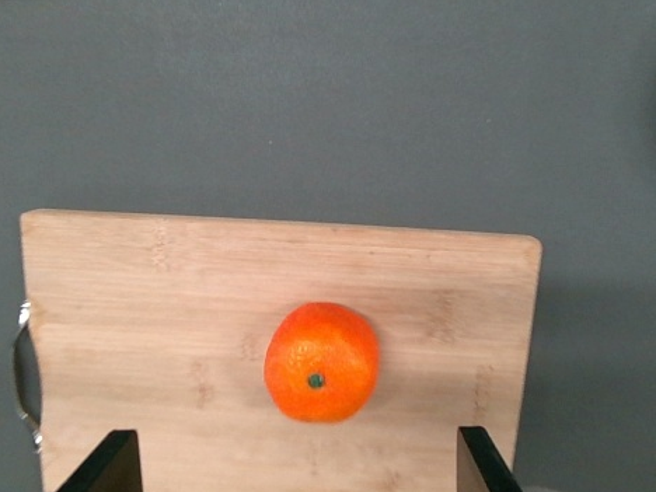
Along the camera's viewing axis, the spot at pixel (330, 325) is 31.2 centimeters out.
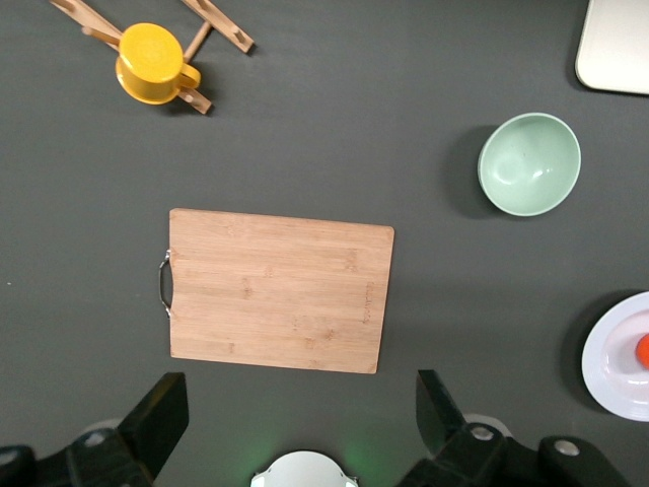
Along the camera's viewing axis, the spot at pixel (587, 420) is 67.2 centimeters out.
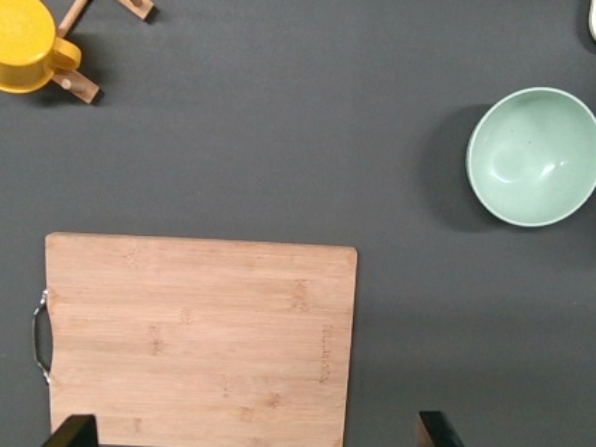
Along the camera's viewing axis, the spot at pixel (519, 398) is 62.6 centimeters out.
